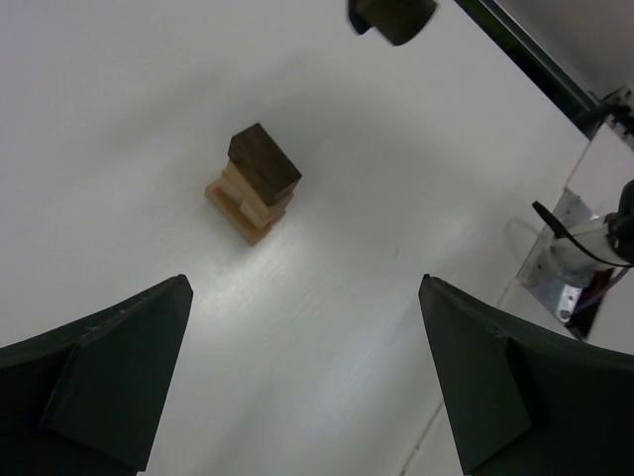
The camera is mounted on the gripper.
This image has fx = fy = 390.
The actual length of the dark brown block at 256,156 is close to 62 mm.
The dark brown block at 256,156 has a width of 41 mm.
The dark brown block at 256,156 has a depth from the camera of 315 mm.
